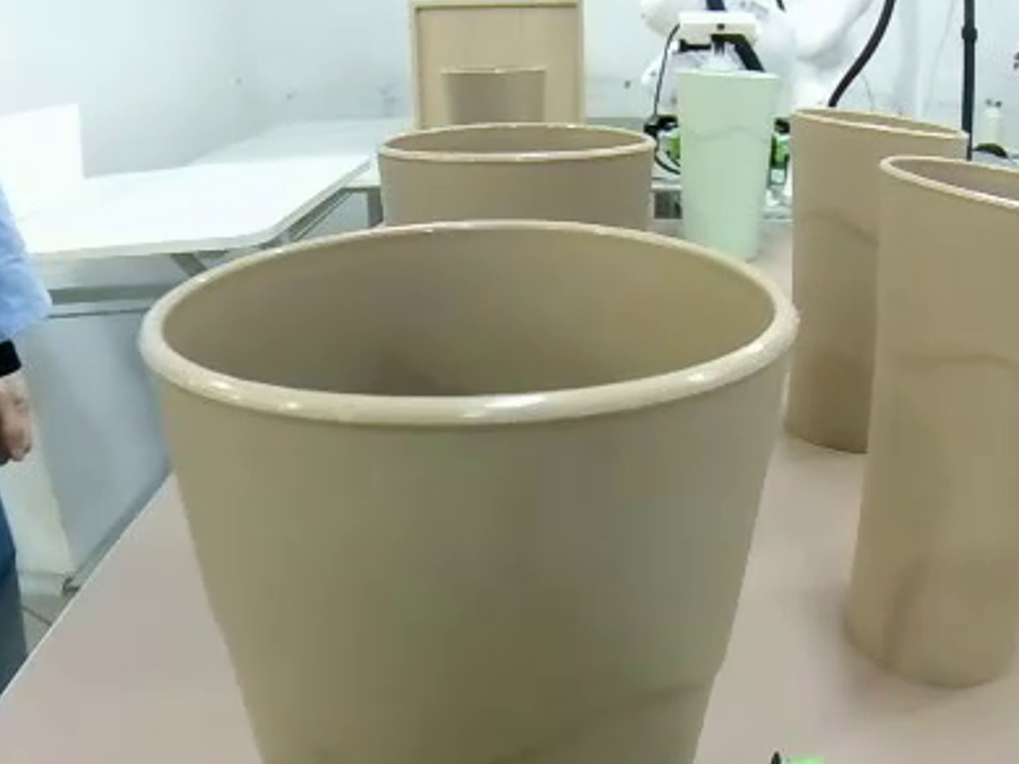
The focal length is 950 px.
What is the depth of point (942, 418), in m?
0.244
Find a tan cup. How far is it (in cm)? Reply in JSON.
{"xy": [473, 447], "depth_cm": 9.2}
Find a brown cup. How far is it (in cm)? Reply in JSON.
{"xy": [837, 147], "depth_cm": 36.9}
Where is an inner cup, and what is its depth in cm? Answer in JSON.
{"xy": [506, 316], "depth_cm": 16.7}
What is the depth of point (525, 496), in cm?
9.5
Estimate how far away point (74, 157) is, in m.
1.397
